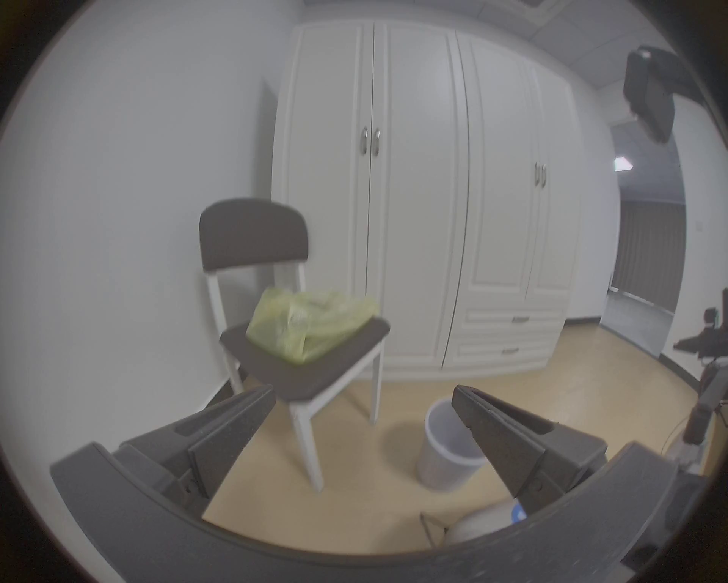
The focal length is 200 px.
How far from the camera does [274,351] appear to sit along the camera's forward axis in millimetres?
380

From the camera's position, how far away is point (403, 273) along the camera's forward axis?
2.586ft

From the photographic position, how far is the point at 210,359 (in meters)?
0.640

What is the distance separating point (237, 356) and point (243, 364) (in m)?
0.037

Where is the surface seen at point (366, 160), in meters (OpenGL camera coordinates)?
(0.011, 0.501, -0.663)

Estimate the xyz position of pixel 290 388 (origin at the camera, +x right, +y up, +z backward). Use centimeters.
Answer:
(-12.7, -16.8, -31.1)

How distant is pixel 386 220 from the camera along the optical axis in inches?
28.75

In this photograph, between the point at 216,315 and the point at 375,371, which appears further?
the point at 375,371

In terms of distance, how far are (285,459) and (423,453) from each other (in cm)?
45.2

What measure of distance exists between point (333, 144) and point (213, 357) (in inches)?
38.30

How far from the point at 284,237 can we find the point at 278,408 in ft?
2.309

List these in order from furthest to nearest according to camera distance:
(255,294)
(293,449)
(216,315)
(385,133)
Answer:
1. (255,294)
2. (385,133)
3. (293,449)
4. (216,315)

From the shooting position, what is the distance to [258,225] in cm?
54.9

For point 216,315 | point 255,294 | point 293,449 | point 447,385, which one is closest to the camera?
point 216,315

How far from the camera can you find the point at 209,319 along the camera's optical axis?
645 millimetres

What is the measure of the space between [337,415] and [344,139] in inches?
43.31

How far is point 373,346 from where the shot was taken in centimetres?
49.4

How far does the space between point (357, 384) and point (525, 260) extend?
1.007 m

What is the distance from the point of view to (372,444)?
60.0 cm

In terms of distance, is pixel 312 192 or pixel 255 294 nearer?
pixel 312 192

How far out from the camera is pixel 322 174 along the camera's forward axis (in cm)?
68.1

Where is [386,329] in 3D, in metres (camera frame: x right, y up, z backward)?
(0.068, -0.110, -0.570)

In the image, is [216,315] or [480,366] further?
[480,366]
